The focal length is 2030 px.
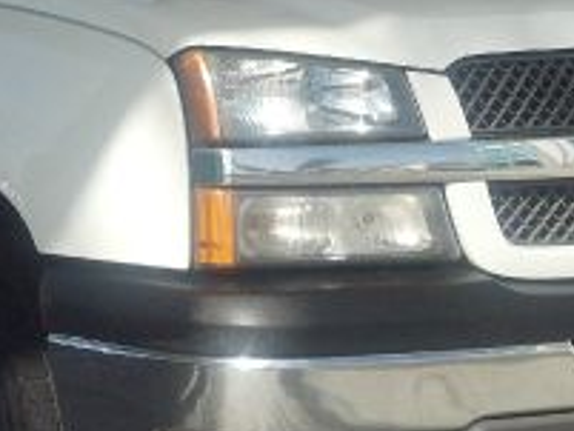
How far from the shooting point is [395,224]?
3.38 meters

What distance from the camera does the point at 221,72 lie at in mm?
3399

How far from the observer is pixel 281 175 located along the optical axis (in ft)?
10.9

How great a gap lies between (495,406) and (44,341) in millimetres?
811

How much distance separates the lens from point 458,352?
3345mm

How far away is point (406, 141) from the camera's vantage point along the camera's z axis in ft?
11.2

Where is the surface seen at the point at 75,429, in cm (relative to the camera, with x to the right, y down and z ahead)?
(-36, 37, 346)

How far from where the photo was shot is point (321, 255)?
335 centimetres

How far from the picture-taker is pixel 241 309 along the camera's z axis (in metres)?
3.26

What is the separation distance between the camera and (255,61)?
3415 mm

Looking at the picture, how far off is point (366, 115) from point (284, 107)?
14cm

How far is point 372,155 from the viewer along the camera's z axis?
336 centimetres

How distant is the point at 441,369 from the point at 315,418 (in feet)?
0.73

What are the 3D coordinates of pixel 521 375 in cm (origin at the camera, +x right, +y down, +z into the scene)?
(38, 26, 338)

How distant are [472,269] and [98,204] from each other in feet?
2.08

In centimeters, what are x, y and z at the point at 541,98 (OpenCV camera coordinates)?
(44, -20, 356)

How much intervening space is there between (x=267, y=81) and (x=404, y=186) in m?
0.29

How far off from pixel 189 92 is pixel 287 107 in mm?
164
